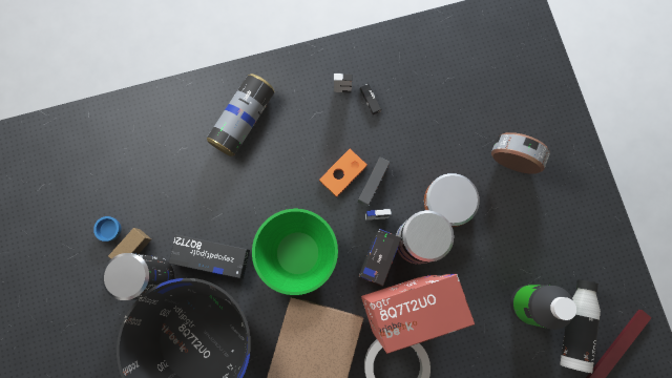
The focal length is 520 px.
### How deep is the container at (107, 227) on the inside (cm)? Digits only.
1.3

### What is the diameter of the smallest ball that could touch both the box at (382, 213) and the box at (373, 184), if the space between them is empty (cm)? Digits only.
1.3

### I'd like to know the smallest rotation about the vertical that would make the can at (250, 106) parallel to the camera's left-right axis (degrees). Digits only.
60

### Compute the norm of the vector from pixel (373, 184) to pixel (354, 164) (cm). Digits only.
5.4

